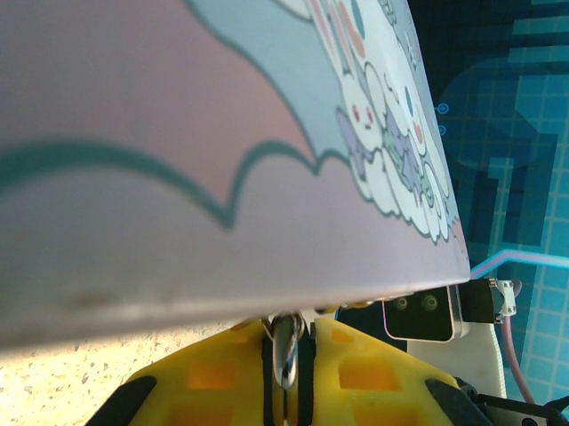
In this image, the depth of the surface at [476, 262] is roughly 575 millimeters.
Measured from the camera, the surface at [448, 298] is 188 millimeters away.
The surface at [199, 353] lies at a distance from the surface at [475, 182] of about 608 millimeters.
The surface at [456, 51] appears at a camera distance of 576 millimeters.
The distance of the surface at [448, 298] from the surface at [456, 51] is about 540 millimeters.
